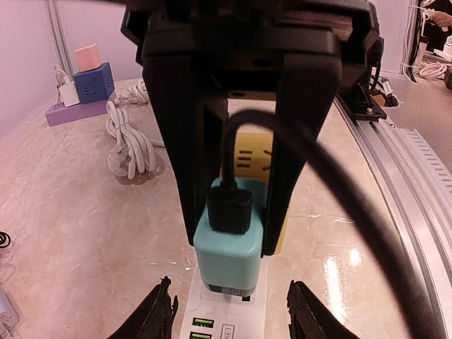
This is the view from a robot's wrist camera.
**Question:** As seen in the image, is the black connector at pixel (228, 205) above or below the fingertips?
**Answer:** Above

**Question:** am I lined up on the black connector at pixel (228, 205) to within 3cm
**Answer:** No

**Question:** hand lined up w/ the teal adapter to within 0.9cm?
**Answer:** No

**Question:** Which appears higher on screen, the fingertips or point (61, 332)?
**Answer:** The fingertips

